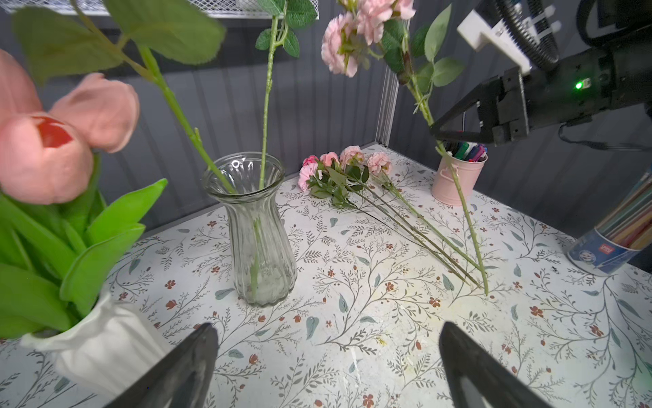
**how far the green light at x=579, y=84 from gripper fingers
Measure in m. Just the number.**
0.285

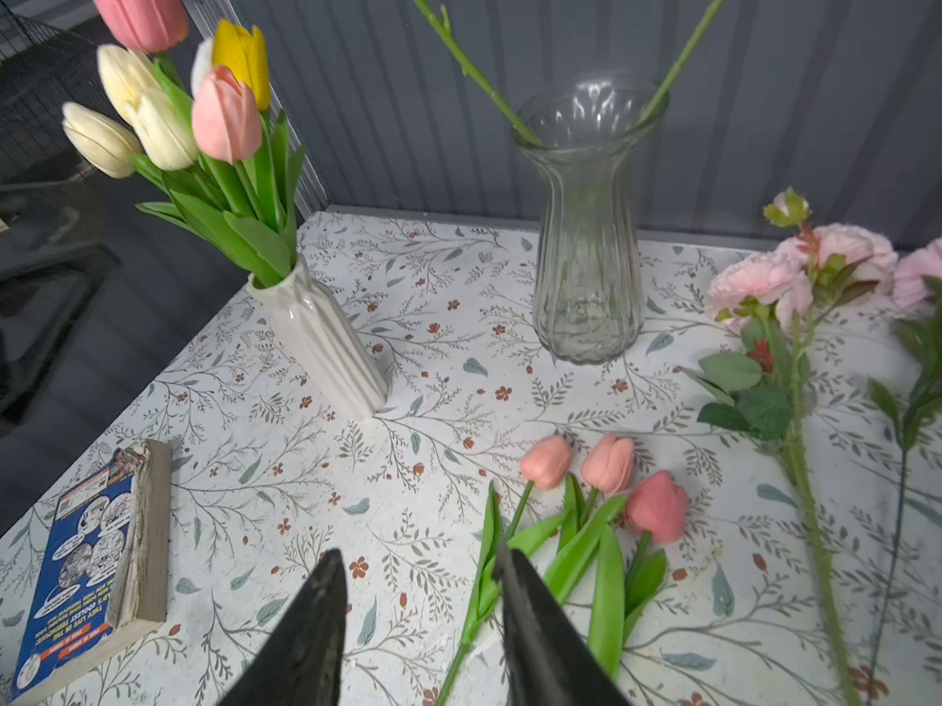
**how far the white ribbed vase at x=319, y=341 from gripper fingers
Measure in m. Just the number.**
0.276

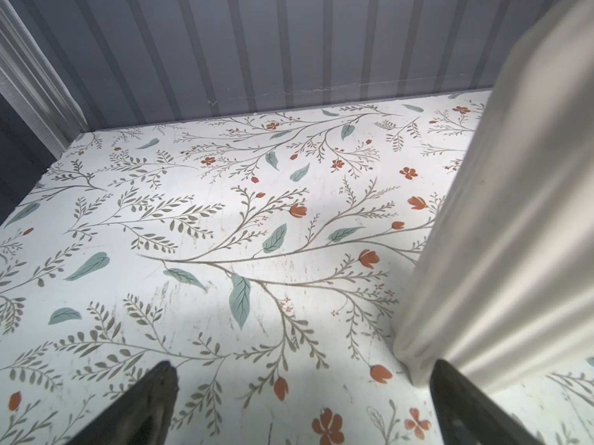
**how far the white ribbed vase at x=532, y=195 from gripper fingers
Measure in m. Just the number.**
0.085

